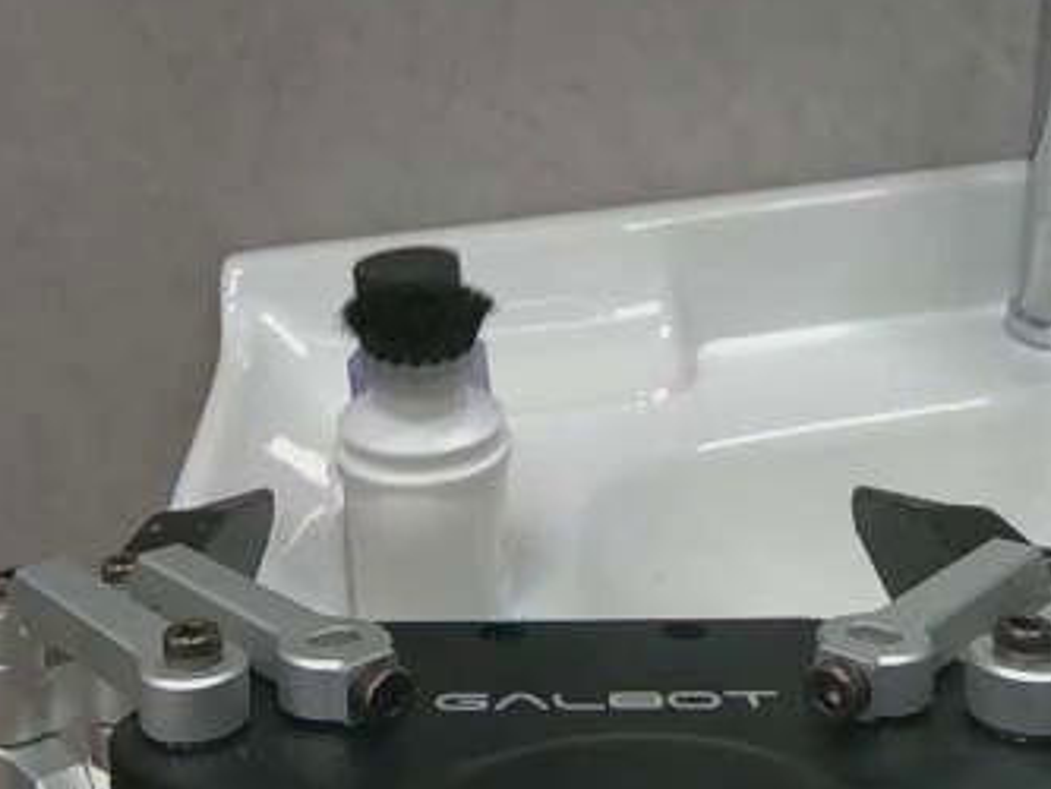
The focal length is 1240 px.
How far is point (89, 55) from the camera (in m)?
0.57
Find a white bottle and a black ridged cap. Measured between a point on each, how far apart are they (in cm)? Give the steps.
White bottle: at (421, 449), depth ≈ 25.8 cm
Black ridged cap: at (415, 314), depth ≈ 26.3 cm
Gap in the image plane ≈ 2.8 cm
Depth gap = 26.3 - 25.8 = 0.5 cm
Straight-line distance = sqrt(gap in the image plane^2 + depth gap^2) = sqrt(2.8^2 + 0.5^2) = 2.8 cm
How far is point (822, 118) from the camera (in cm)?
61.3
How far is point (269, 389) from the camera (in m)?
0.54
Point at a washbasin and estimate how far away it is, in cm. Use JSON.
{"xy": [708, 367], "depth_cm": 58.4}
